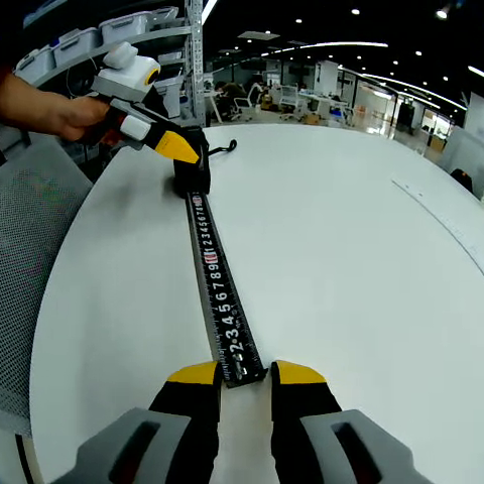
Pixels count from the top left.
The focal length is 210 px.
<question>Is the breadth of the tape measure smaller than 1.1 cm? Return a boolean.</question>
<answer>false</answer>
